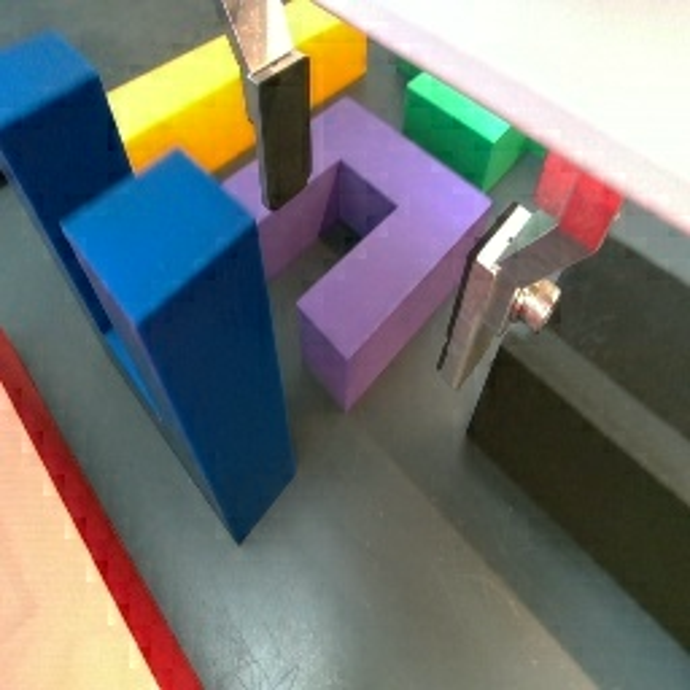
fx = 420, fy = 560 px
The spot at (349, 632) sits 14.6 cm from the camera.
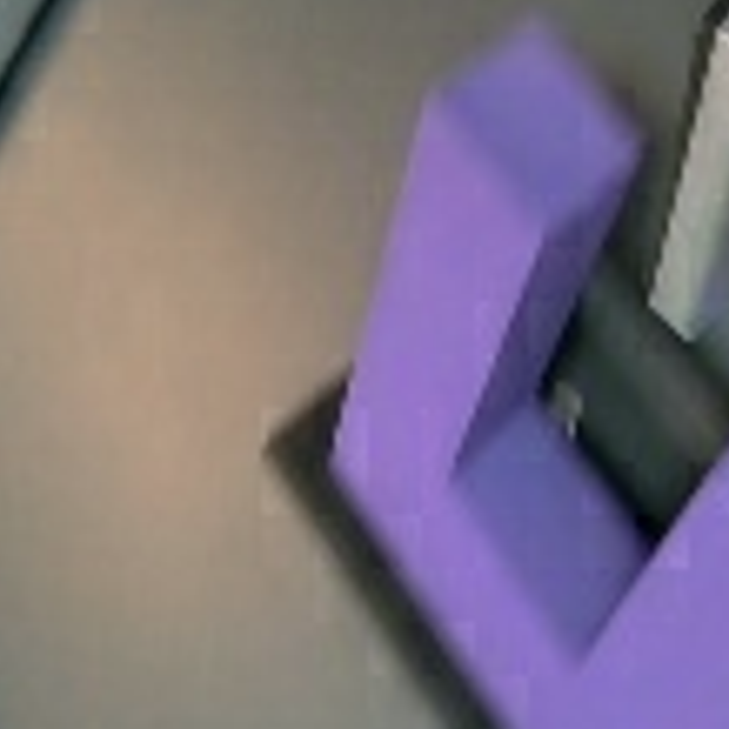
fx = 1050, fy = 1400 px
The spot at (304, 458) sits 26.8 cm from the camera.
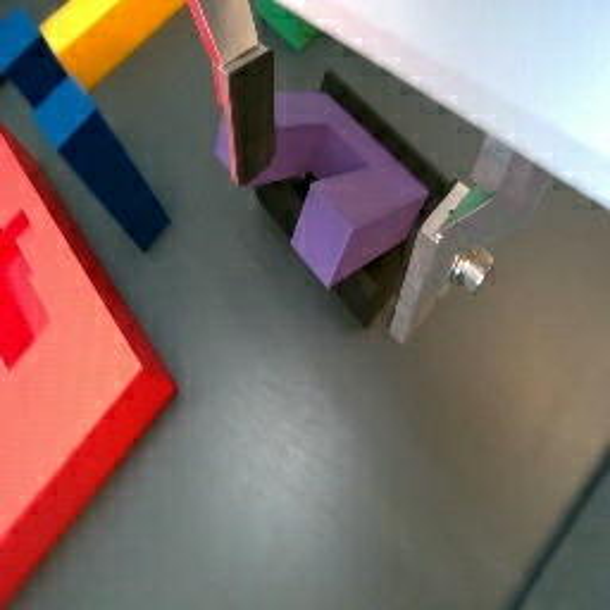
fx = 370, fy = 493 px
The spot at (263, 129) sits 16.4 cm from the camera.
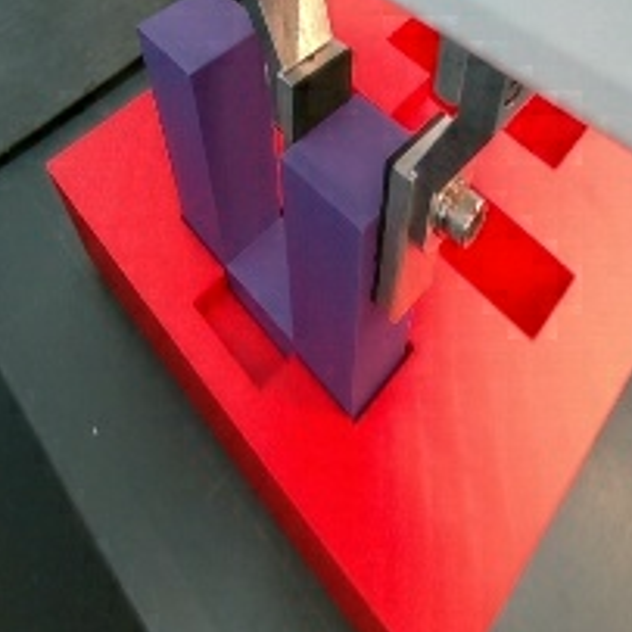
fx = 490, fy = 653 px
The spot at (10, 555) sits 16.0 cm from the camera.
